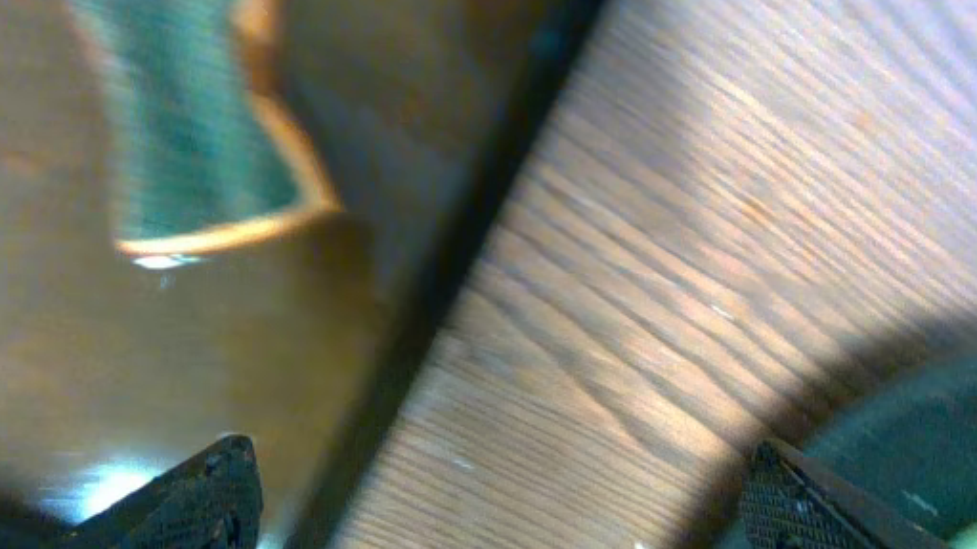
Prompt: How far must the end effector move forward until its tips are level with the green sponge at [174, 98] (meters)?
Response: 0.090

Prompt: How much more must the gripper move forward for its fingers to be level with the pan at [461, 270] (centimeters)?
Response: 11.6

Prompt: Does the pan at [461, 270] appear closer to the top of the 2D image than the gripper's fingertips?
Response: yes

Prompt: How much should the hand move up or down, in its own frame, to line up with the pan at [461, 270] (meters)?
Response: down by 0.027

